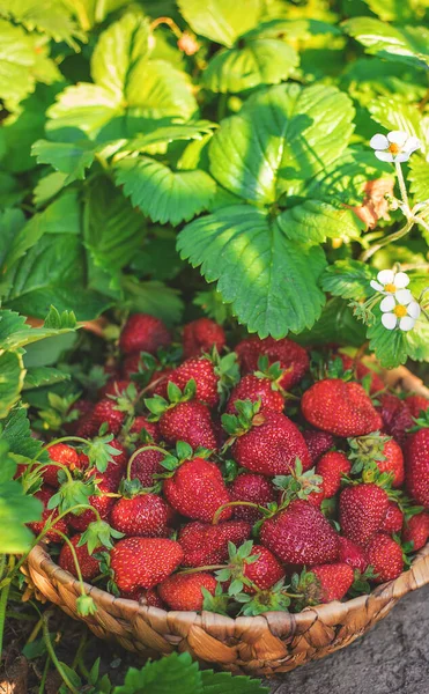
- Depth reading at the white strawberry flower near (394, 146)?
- Estimated at 50.9 cm.
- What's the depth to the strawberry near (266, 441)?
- About 50.3 cm from the camera.
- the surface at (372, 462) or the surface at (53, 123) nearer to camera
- The surface at (372, 462) is closest.
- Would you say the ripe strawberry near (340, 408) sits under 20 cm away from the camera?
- No.
